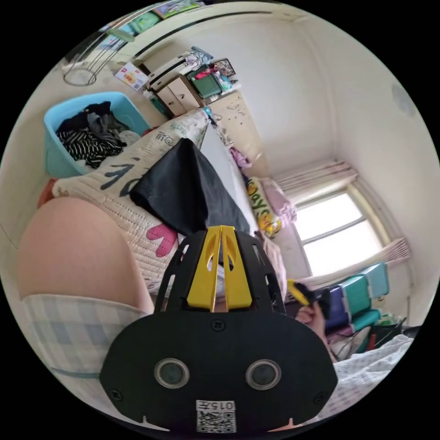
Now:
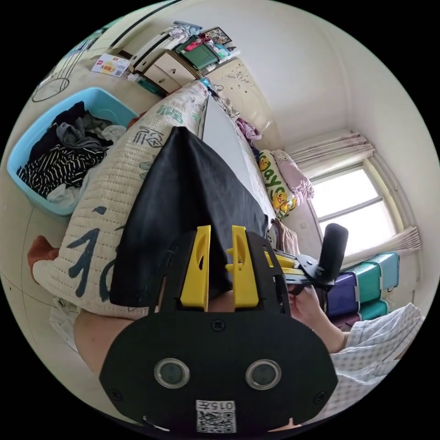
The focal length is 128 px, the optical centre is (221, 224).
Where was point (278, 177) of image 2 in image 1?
[264, 201]
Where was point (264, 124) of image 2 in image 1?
[255, 156]
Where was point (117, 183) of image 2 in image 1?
[146, 153]
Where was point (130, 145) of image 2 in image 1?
[154, 139]
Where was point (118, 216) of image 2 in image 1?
[145, 165]
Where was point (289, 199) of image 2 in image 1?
[274, 221]
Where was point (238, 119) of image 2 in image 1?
[231, 148]
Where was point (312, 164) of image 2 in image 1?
[297, 191]
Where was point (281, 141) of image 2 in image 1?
[269, 171]
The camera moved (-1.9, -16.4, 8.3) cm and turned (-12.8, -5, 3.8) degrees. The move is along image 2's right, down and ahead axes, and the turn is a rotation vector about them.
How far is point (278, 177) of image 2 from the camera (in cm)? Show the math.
In image 1: (264, 201)
Lens distortion: too large to triangulate
Estimated depth ≈ 173.7 cm
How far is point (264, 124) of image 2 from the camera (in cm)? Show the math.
In image 1: (255, 156)
Lens distortion: too large to triangulate
Estimated depth ≈ 201.9 cm
